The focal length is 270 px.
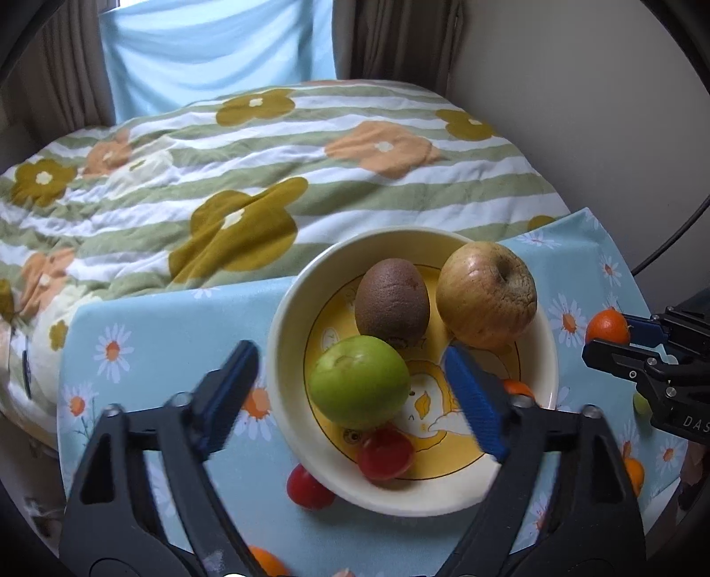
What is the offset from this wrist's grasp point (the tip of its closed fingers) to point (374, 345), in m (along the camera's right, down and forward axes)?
(0.011, 0.003, 0.004)

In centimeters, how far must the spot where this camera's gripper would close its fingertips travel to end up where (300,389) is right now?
5.7

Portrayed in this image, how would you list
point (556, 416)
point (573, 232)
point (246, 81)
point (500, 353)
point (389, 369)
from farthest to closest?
point (246, 81) > point (573, 232) > point (500, 353) > point (389, 369) > point (556, 416)

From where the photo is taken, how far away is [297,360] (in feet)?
0.54

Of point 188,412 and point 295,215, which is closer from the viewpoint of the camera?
point 188,412

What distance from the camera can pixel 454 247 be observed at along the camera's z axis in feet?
0.69

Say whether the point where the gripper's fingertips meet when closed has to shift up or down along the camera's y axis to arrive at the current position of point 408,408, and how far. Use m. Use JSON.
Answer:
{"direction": "down", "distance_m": 0.055}

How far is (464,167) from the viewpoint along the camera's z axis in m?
0.62

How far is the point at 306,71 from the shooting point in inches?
42.49

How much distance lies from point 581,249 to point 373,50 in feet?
3.99

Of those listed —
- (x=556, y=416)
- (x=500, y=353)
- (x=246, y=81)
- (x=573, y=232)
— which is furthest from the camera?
(x=246, y=81)

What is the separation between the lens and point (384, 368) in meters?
0.13

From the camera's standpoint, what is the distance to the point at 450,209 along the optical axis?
54.5 centimetres

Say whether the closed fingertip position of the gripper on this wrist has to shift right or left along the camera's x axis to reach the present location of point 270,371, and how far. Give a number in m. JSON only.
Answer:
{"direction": "left", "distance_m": 0.046}

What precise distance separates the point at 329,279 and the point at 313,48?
1.35 m

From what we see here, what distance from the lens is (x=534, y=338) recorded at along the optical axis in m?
0.17

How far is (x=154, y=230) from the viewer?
0.47m

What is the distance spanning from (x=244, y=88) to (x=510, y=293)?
4.563 ft

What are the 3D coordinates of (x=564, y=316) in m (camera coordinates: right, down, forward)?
(0.213, 0.046, 0.213)

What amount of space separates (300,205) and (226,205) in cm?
16.4

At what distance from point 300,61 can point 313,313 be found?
135.9cm

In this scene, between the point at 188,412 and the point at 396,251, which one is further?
the point at 396,251

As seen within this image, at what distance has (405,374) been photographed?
133mm

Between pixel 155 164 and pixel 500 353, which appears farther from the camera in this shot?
pixel 155 164

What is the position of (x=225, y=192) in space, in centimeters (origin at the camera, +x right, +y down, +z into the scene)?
(-27.6, -17.1, 53.0)

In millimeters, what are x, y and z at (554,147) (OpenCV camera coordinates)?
(689, -425, 676)
